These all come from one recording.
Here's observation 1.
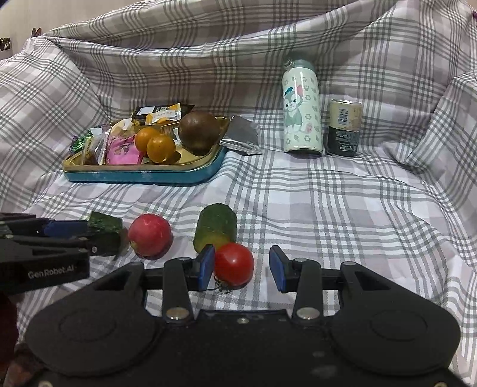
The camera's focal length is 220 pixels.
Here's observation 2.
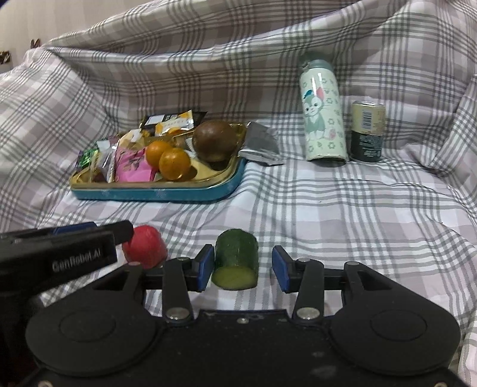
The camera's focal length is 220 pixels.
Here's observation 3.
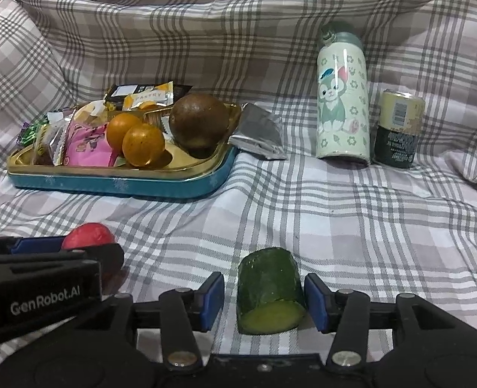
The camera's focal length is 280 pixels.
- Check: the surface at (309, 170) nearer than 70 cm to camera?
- Yes.
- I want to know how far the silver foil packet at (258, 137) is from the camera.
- 30.0 cm.
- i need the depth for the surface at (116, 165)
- 25.0 cm.
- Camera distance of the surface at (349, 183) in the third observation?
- 26.9 cm.
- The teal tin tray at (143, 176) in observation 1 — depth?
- 28.2 cm.
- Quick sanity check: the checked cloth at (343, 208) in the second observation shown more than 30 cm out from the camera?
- No.
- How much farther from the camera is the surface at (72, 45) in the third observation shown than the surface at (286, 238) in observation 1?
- 17.4 cm.
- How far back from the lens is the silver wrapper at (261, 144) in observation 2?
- 32.2 cm.
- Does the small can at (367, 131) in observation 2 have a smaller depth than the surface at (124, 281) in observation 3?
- No.
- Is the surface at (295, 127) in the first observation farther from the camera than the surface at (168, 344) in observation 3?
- Yes.
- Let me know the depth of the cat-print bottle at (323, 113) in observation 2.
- 29.4 cm.
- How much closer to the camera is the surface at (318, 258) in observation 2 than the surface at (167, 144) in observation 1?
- 7.4 cm.
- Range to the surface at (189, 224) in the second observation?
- 24.0 cm.
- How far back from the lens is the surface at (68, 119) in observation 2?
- 33.9 cm.
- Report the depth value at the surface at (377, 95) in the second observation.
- 29.8 cm.
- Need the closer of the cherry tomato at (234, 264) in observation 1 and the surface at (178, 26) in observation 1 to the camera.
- The cherry tomato at (234, 264) in observation 1.
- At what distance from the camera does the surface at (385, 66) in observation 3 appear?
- 31.6 cm.
